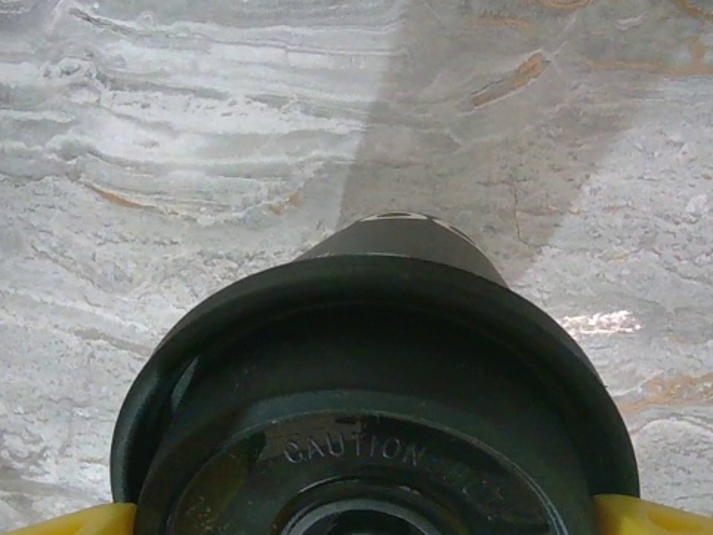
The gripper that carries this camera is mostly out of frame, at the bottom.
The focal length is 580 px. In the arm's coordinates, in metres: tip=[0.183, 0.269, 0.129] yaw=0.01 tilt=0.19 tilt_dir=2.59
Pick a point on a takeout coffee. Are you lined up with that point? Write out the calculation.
Takeout coffee: at (372, 399)
Where the gripper would land: (365, 528)
Gap right in the picture ≈ 0.002 m
Gap up in the picture ≈ 0.028 m
Picture right, in the arm's axes = (cos(yaw), sin(yaw)) = (cos(0.01), sin(0.01)) = (1.000, 0.010)
Picture up, in the arm's axes = (-sin(yaw), cos(yaw)) = (-0.010, 1.000)
Move = gap right × picture right + gap up × picture up = 0.002 × (1.000, 0.010) + 0.028 × (-0.010, 1.000) = (0.002, 0.028) m
New position = tip + move = (0.183, 0.269) + (0.002, 0.028) = (0.185, 0.297) m
Length of the move = √(0.002² + 0.028²) = 0.028 m
Lined up (within 0.02 m)? 0.028 ≥ 0.02, so no
